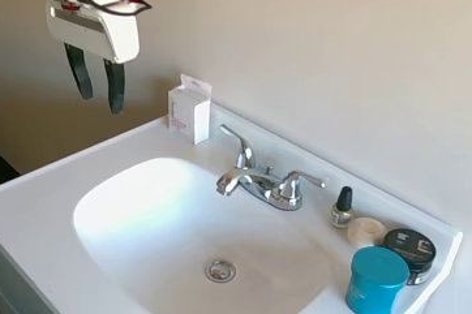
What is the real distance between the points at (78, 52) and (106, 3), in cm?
15.9
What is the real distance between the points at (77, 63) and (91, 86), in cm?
5.0
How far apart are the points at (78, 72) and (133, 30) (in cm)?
16.6
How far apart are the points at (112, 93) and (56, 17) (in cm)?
14.9
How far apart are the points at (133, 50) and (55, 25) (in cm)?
17.0
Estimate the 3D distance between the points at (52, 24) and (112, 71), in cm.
14.4
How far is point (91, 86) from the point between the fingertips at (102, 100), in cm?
4.2
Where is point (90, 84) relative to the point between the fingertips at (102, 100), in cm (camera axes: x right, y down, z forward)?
-2.4, -3.1, 2.0
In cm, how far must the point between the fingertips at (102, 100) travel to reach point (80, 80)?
5.1
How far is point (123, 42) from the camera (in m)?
0.696
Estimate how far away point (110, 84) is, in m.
0.763
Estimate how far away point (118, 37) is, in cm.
68.8
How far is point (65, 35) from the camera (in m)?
0.787
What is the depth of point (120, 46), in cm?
69.4
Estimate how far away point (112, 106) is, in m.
0.786
